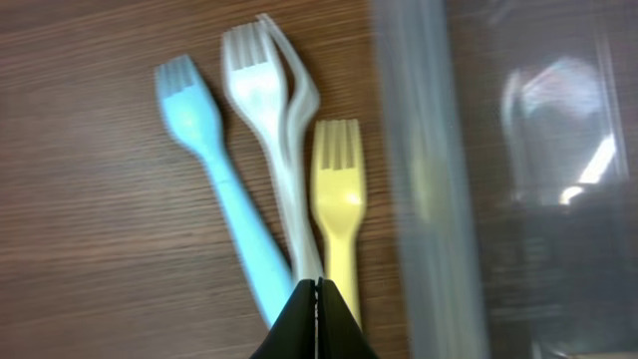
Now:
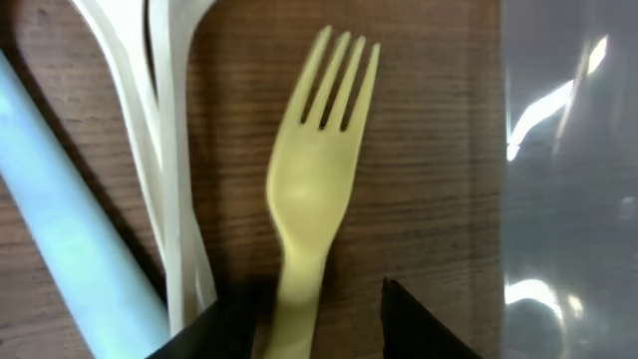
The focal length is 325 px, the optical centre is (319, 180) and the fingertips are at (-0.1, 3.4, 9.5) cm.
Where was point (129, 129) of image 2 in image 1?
[277, 180]
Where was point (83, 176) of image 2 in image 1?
[256, 205]
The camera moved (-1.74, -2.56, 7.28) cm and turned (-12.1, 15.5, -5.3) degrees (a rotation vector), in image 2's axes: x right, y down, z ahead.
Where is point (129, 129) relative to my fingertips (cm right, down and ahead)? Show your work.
Same point in image 1: (277, 180)
Lens distortion: small
Without the rotation = (277, 180) rotated by (12.1, -15.5, 5.3) degrees = (183, 99)
Disparity in x = 183 - 129 = 54 px
Pixels from centre = 183 - 319 = -136 px
Depth = (focal length × move right - pixels from centre × move ahead) / disparity = (325 × (-1.74) - (-136) × 7.28) / 54 = (-565.5 - (-990.08)) / 54 = 424.58 / 54 = 7.9 cm
Right of the camera = (x - centre x) × depth / focal length = (129 - 319) × 7.9 / 325 = -4.6 cm
Down from the camera = (y - centre y) × depth / focal length = (129 - 180) × 7.9 / 325 = -1.2 cm
Offset = (right, down, depth) - fingertips = (-4.6, -1.2, 7.9) - (-0.1, 3.4, 9.5) = (-4.5, -4.6, -1.6) cm
Would closing now pinch that exact spot? no
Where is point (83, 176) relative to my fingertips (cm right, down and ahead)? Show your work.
Same point in image 1: (256, 205)
Lens distortion: small
Without the rotation = (256, 205) rotated by (12.1, -15.5, 5.3) degrees = (157, 124)
Disparity in x = 157 - 83 = 74 px
Pixels from centre = 157 - 319 = -162 px
Depth = (focal length × move right - pixels from centre × move ahead) / disparity = (325 × (-1.74) - (-162) × 7.28) / 74 = (-565.5 - (-1179.36)) / 74 = 613.86 / 74 = 8.3 cm
Right of the camera = (x - centre x) × depth / focal length = (83 - 319) × 8.3 / 325 = -6.0 cm
Down from the camera = (y - centre y) × depth / focal length = (176 - 180) × 8.3 / 325 = -0.1 cm
Offset = (right, down, depth) - fingertips = (-6.0, -0.1, 8.3) - (-0.1, 3.4, 9.5) = (-5.9, -3.5, -1.2) cm
Would closing now pinch that exact spot? no
